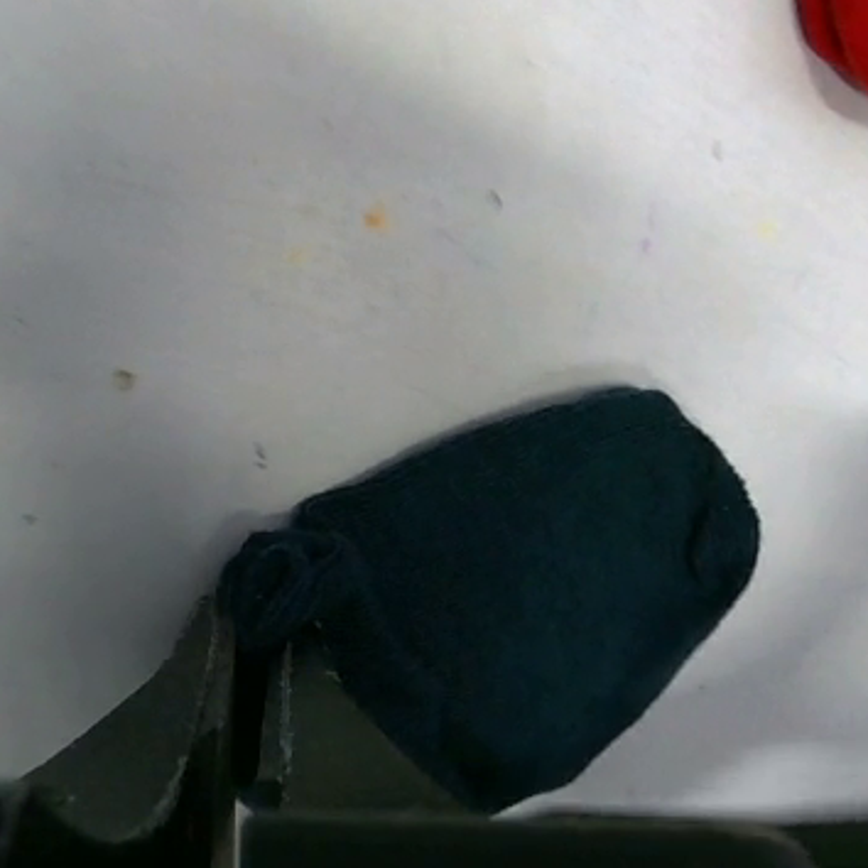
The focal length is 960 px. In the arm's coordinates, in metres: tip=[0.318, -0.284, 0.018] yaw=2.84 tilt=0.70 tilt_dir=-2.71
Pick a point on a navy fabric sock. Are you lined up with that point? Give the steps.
Navy fabric sock: pixel (506, 589)
Where the gripper would land if it went straight down: (240, 600)
Error right in the picture ≈ 0.046 m
Error up in the picture ≈ -0.006 m
Picture right, in the arm's axes = (cos(yaw), sin(yaw)) = (cos(2.84), sin(2.84)) = (-0.955, 0.297)
Picture up, in the arm's axes = (-sin(yaw), cos(yaw)) = (-0.297, -0.955)
Move = error right × picture right + error up × picture up = 0.046 × (-0.955, 0.297) + (-0.006) × (-0.297, -0.955) = (-0.042, 0.019) m
New position = tip + move = (0.318, -0.284) + (-0.042, 0.019) = (0.276, -0.265) m
Distance to move = √((-0.042)² + 0.019²) = 0.046 m
Lined up (within 0.02 m)? 0.046 ≥ 0.02, so no
